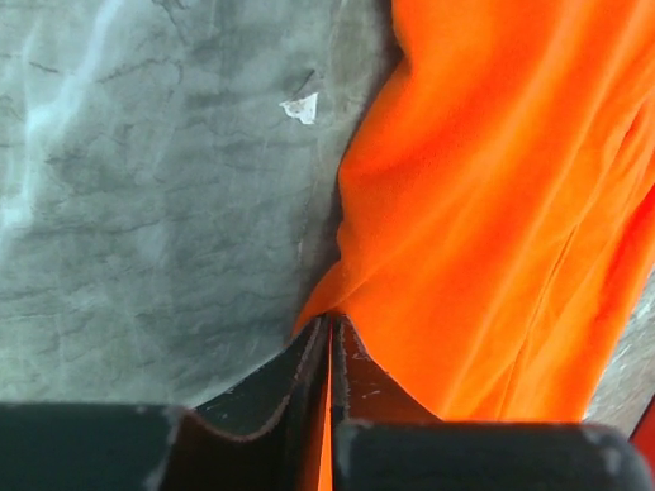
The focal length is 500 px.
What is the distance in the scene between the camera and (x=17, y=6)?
84mm

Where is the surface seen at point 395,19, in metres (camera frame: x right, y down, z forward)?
(0.016, -0.052, 0.115)

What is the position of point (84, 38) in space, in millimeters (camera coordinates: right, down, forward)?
(-43, -37, 90)

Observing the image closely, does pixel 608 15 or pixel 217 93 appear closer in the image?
pixel 217 93

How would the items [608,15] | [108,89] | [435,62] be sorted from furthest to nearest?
[608,15]
[435,62]
[108,89]

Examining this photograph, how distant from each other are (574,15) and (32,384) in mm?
166

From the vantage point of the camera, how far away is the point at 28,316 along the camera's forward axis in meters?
0.11

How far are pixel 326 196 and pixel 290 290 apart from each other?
29 mm

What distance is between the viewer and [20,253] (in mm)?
101

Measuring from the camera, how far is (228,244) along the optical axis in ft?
0.41

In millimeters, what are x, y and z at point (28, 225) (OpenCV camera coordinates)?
(-58, -4, 99)

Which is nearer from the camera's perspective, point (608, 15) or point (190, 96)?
point (190, 96)

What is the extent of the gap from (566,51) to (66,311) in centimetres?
14.8

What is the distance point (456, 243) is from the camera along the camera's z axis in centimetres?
15.2

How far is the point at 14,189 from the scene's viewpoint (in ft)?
0.31

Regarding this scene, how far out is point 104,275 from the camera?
0.366 feet

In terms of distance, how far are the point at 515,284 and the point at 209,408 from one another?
0.440ft

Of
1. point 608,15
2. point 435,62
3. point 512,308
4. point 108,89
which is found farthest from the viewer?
point 512,308

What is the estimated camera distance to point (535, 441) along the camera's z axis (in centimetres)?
3.2

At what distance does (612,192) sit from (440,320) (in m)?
0.09

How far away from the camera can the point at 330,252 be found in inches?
5.62

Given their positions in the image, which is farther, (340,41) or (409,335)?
(409,335)

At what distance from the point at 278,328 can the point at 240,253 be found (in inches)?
1.17
